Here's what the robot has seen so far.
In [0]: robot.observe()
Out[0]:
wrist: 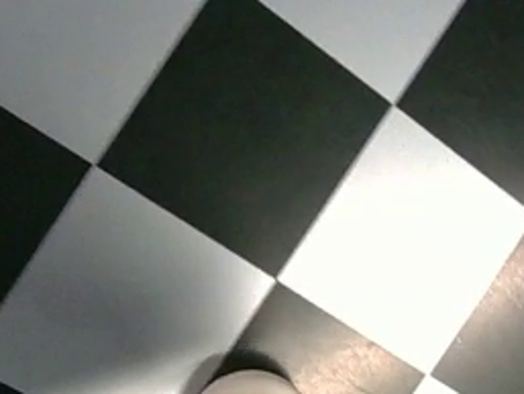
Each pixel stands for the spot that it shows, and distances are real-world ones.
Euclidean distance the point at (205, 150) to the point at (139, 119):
10mm
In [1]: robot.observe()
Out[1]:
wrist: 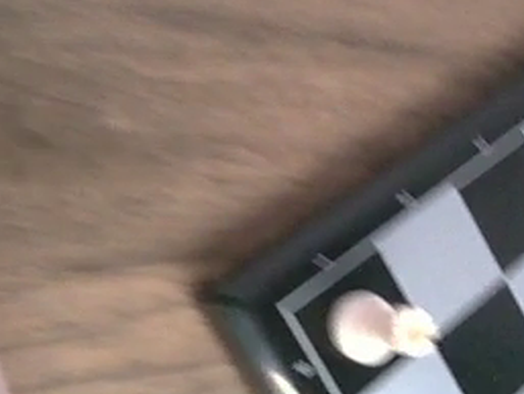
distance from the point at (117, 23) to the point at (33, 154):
41mm
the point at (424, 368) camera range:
218mm
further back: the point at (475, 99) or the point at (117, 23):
The point at (475, 99)
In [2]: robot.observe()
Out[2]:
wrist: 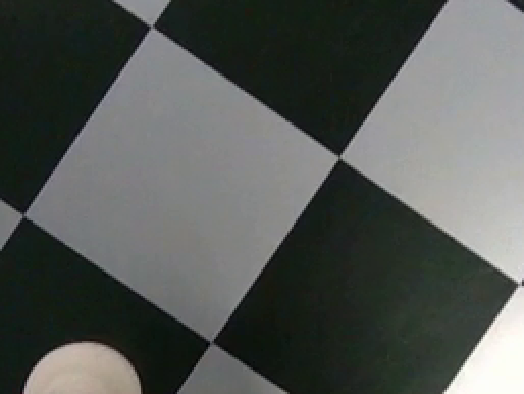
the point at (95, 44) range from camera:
112mm
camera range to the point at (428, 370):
113mm
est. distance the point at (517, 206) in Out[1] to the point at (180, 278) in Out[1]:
103mm
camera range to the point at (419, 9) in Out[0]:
119mm
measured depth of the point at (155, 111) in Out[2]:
112mm
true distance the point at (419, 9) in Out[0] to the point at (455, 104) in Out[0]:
16mm
